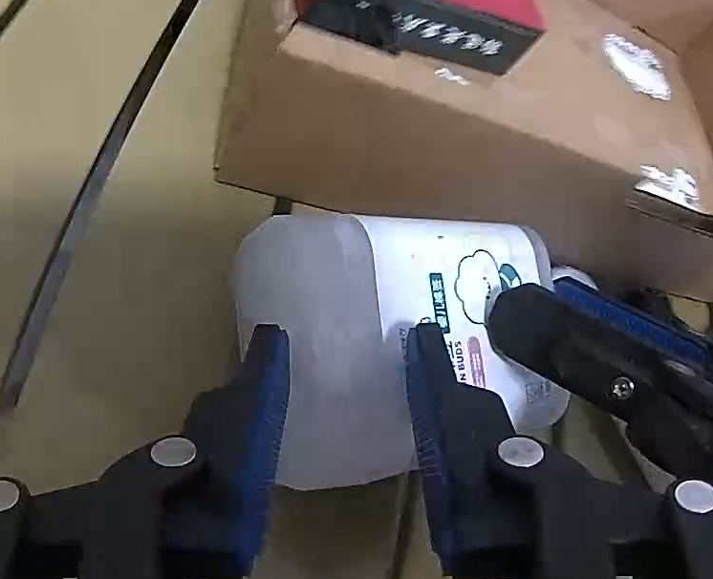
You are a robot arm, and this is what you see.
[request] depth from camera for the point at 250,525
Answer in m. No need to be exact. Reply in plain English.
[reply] It's roughly 0.08m from the lens.
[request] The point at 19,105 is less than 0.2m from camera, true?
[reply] Yes
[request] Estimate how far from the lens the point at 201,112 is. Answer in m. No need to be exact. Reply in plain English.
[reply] I'd estimate 0.18m.
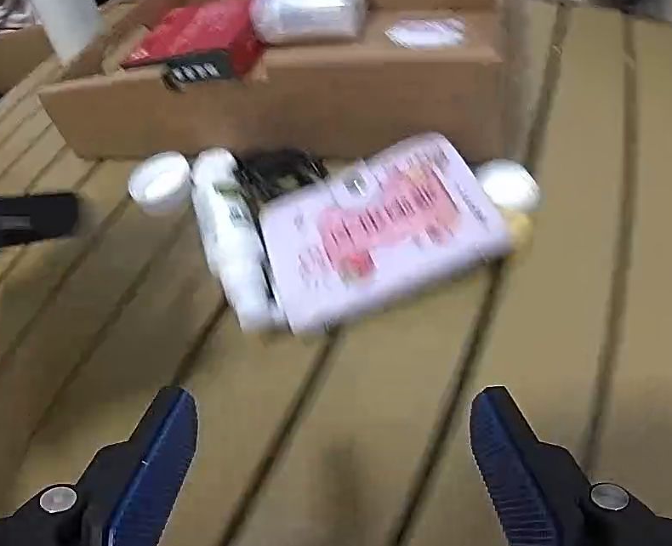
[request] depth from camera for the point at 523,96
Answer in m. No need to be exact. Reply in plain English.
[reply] It's roughly 0.31m from the lens.
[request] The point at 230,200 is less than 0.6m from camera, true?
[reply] Yes
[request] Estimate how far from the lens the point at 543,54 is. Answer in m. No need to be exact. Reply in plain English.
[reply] I'd estimate 0.34m.
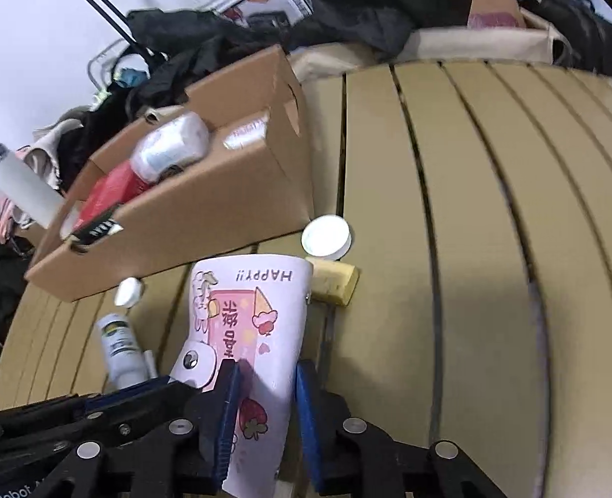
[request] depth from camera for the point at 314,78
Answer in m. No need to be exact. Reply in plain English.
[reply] It's roughly 0.37m from the lens.
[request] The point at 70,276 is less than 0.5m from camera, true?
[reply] Yes
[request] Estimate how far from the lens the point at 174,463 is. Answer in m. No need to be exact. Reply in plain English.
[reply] I'd estimate 0.06m.
